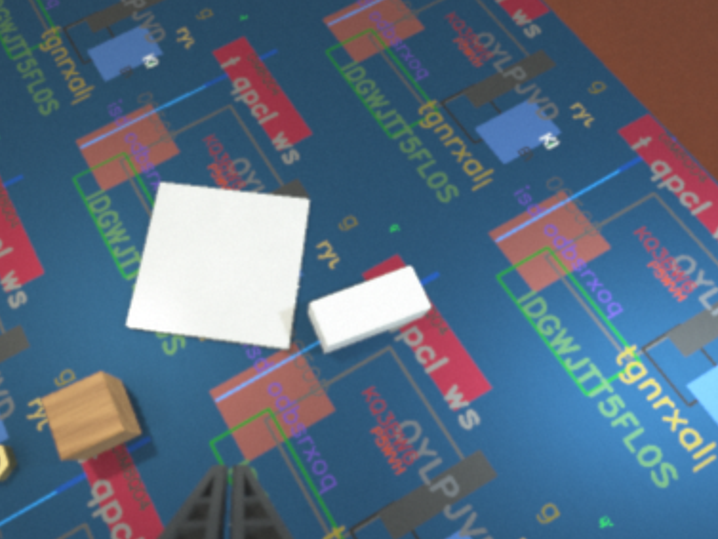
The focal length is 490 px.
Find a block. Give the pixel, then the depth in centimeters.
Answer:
[90,418], 22.8 centimeters

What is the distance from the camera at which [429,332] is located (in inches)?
12.24

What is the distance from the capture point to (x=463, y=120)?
1.221ft

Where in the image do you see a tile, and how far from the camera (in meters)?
(221,265), 0.301 meters

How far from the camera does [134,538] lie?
240 millimetres

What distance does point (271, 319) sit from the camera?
0.29 m

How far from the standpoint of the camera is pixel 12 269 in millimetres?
284

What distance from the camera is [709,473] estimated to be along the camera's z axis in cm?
30.5

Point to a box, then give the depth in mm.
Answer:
(368, 309), 288 mm

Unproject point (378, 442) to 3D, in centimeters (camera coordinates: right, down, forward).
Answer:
(0.9, 10.2, 28.1)

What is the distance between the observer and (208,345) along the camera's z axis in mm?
286

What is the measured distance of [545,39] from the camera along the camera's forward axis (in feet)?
1.34
